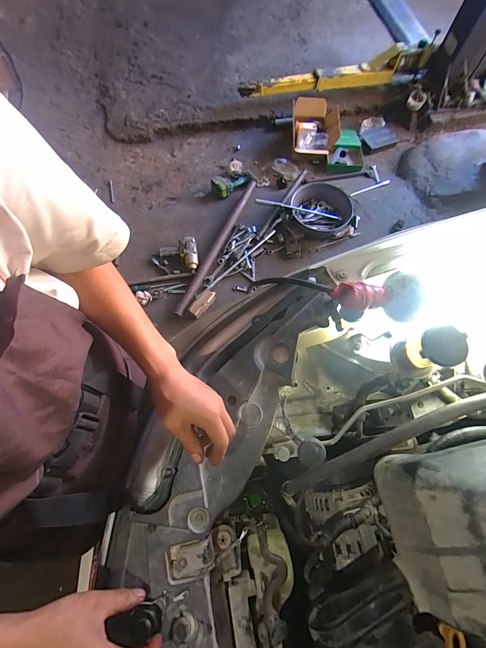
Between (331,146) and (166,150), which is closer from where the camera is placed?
(331,146)

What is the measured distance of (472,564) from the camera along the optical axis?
1.094 feet

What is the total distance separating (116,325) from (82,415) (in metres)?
0.11

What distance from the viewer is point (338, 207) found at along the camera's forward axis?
1.80 meters

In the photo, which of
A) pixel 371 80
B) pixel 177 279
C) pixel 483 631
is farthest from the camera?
pixel 371 80

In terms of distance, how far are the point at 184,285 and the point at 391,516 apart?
54.44 inches

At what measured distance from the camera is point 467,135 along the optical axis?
69.37 inches

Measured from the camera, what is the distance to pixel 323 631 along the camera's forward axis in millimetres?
439

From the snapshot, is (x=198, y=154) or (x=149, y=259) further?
(x=198, y=154)

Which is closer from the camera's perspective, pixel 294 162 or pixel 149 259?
pixel 149 259

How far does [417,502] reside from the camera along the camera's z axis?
37.9cm

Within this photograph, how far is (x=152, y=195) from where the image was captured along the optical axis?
2.04 metres

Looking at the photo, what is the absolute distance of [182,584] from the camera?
1.309 ft

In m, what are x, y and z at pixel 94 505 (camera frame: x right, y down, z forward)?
(-0.178, 0.219, 0.358)

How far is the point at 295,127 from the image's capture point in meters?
2.16

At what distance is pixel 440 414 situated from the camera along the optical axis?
0.42m

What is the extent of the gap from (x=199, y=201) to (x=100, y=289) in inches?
72.97

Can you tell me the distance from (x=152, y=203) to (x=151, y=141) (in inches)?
25.60

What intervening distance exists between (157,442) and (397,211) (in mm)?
1991

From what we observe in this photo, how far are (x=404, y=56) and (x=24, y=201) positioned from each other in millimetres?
2372

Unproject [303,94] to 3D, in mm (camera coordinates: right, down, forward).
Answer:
(441, -1669, 2167)

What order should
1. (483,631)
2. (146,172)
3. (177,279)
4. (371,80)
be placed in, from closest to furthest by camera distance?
1. (483,631)
2. (177,279)
3. (371,80)
4. (146,172)

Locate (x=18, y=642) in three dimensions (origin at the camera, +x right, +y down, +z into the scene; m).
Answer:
(-0.227, 0.323, 0.301)
